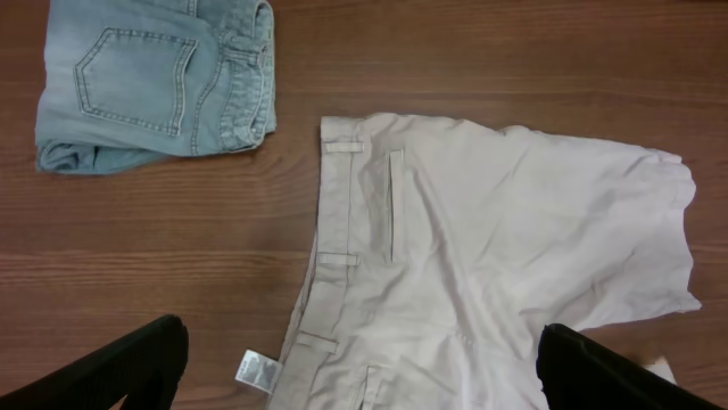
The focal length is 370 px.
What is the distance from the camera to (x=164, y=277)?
0.452 m

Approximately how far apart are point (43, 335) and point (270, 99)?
0.388 metres

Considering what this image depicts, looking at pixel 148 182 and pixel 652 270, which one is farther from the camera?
pixel 652 270

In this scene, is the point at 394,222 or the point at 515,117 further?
the point at 515,117

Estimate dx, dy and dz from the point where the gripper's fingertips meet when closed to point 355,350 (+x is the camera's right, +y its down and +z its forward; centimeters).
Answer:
(-1.2, 14.6, 36.5)

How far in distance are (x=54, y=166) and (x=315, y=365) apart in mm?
383

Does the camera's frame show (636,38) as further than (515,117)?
Yes

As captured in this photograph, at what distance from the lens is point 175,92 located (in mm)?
449

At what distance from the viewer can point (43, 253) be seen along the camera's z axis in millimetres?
444

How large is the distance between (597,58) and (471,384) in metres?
0.503

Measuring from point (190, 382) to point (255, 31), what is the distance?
1.428 feet

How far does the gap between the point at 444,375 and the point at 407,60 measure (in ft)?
1.394

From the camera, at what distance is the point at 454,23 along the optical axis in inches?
21.14

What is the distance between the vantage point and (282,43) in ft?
1.672

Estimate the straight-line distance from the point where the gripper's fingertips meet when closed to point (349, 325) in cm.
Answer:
38.7

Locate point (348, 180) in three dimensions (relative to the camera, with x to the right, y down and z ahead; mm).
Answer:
(-23, -33, 485)

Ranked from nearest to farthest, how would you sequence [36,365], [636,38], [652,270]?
[36,365] < [652,270] < [636,38]

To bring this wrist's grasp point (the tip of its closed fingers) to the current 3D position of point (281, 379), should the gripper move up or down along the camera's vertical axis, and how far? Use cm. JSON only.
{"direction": "down", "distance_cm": 17.8}

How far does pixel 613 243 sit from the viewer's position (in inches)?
20.06

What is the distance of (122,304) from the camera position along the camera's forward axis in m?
0.444

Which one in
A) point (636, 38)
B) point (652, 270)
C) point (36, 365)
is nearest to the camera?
point (36, 365)

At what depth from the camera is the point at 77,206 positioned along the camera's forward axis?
17.93 inches

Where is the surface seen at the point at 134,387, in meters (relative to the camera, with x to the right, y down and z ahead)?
(-0.048, 0.037, 0.075)

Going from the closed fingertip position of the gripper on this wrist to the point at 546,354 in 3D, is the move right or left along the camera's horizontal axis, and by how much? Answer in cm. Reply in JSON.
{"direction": "right", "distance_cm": 4.6}

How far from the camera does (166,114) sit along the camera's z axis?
0.446 m

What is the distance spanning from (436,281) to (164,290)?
13.39 inches

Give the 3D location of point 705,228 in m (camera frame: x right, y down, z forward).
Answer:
(0.488, 0.032, 0.525)
